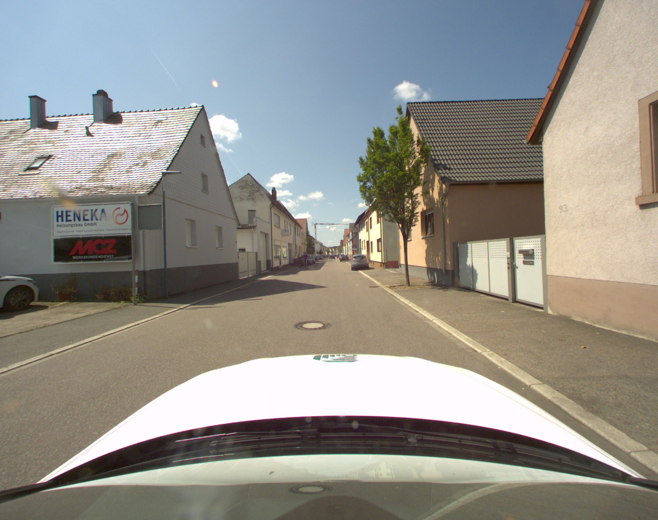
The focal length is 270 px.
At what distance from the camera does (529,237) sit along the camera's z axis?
6664 mm

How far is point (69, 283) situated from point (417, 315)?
12326 millimetres

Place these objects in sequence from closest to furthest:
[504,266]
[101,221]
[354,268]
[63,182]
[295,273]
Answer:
[504,266] → [101,221] → [63,182] → [295,273] → [354,268]

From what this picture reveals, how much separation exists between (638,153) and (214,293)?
12671 mm

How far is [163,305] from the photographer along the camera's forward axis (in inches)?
358

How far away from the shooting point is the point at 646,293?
4129mm

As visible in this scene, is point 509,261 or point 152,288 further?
point 152,288

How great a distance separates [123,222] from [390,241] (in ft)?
63.2

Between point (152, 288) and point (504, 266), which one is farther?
point (152, 288)

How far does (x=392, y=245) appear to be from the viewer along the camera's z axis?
24063mm

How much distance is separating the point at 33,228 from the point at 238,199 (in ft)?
60.0

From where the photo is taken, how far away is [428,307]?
24.1 ft

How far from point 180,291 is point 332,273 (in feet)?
38.6

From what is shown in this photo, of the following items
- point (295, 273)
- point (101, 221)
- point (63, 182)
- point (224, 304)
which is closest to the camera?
point (224, 304)

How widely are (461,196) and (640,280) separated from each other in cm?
711

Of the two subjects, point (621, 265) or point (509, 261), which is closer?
point (621, 265)

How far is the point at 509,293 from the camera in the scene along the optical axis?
7395 millimetres

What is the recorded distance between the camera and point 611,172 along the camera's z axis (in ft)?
14.8

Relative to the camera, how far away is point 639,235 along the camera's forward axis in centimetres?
417

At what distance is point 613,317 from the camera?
183 inches

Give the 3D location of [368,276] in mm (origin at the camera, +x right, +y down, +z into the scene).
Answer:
(2593, 1084, 17853)

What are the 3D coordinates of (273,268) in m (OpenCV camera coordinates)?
(-5.86, 0.84, 28.82)

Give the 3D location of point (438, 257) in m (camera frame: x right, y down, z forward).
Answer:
(4.87, -0.12, 11.91)
